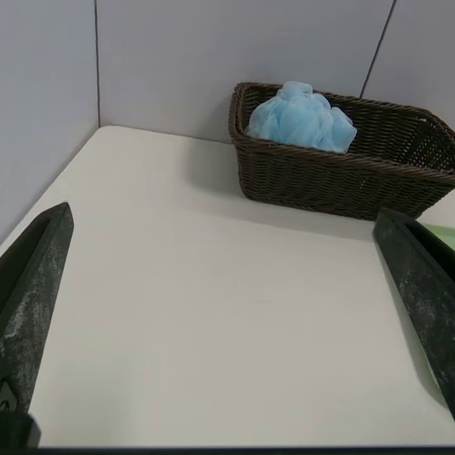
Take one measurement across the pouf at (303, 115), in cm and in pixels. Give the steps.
Real span ≈ 11.9 cm
Opposite edges: (257, 106), (353, 125)
Span in the image = √((353 - 257)² + (125 - 106)²) = 98 px
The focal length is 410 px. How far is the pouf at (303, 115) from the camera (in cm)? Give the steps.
Depth = focal length · real span / span in the image = 410 · 11.9 / 98 = 49.8 cm
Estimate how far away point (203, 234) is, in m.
0.474
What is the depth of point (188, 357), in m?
0.341
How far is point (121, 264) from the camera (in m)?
0.421
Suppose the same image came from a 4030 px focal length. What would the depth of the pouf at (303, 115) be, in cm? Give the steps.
Depth = focal length · real span / span in the image = 4030 · 11.9 / 98 = 489.4 cm
